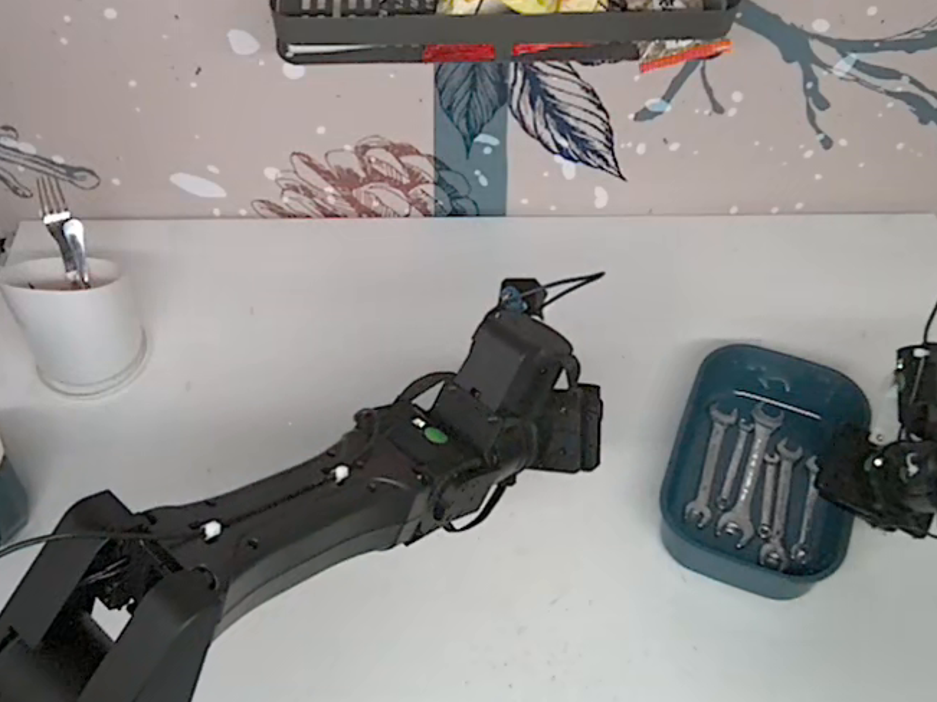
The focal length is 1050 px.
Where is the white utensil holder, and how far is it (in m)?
(85, 333), 1.024 m
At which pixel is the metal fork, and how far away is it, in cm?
(51, 204), 108.3 cm
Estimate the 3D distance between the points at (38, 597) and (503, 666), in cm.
49.9
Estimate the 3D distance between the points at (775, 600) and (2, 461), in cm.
69.6
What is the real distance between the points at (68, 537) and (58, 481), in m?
0.569
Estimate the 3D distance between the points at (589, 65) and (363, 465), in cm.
66.4
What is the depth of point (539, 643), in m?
0.918
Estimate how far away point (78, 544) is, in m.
0.501
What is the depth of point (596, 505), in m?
0.987
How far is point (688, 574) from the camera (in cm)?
95.6
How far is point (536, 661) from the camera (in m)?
0.907
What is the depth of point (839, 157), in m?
1.226
